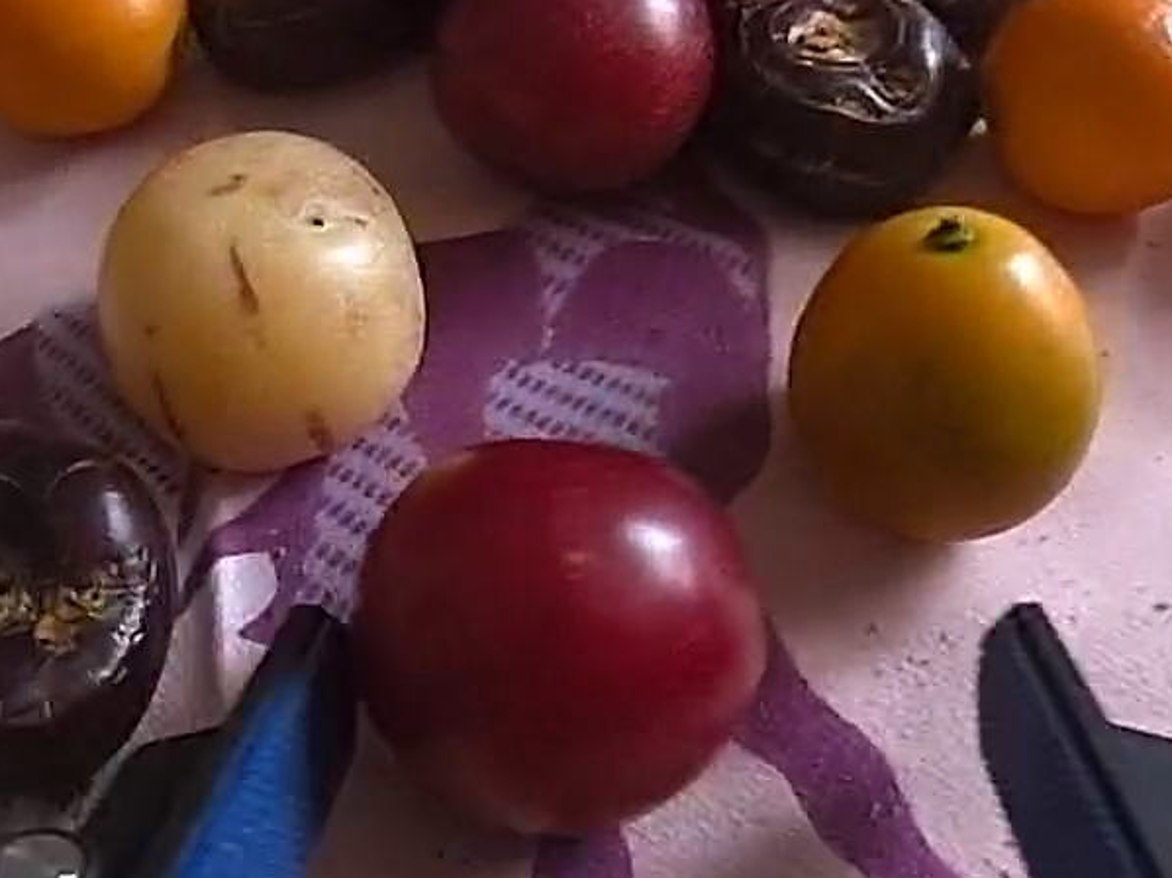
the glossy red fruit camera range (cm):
10
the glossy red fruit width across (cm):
4
